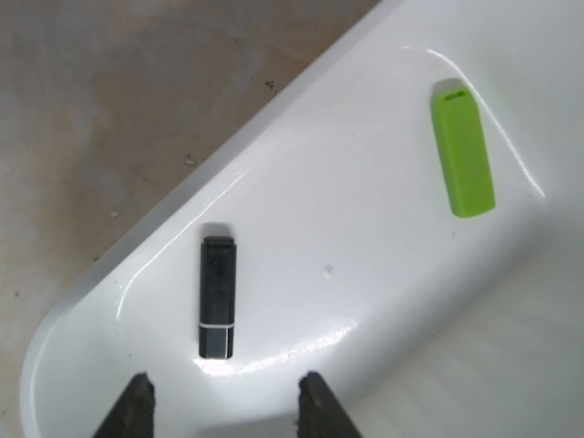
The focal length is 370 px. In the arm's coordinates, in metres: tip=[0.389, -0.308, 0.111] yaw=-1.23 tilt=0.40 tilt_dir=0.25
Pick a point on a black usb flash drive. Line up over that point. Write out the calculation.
Black usb flash drive: pixel (217, 299)
Where the gripper would land: (233, 278)
Error right in the picture: about -0.007 m
Error up in the picture: about -0.009 m
Picture right, in the arm's axes = (cos(yaw), sin(yaw)) = (cos(-1.23), sin(-1.23)) = (0.334, -0.942)
Picture up, in the arm's axes = (-sin(yaw), cos(yaw)) = (0.942, 0.334)
Move = error right * picture right + error up * picture up = -0.007 * (0.334, -0.942) + (-0.009) * (0.942, 0.334) = (-0.011, 0.004) m
New position = tip + move = (0.389, -0.308) + (-0.011, 0.004) = (0.378, -0.304) m
Distance to move = sqrt((-0.011)^2 + 0.004^2) = 0.012 m
Already lined up (within 0.02 m)? 0.012 < 0.02, so yes
